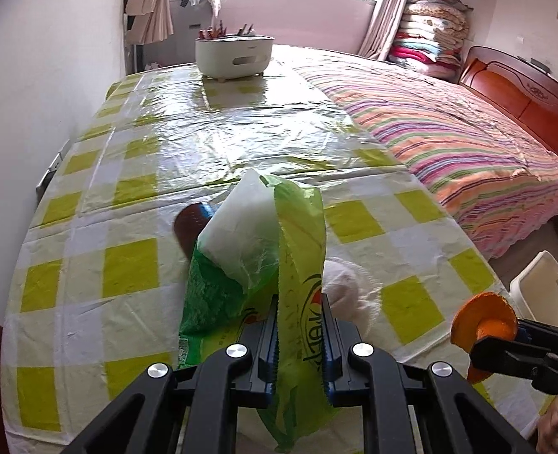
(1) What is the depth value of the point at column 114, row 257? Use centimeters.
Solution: roughly 20.7 cm
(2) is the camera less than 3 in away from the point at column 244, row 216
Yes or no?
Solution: no
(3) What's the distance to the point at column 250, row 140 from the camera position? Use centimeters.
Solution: roughly 37.1 cm
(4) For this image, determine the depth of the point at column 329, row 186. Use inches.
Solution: roughly 12.1 in
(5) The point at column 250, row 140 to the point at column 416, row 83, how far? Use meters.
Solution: roughly 1.142 m
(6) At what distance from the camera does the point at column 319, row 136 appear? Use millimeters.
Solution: roughly 402 mm
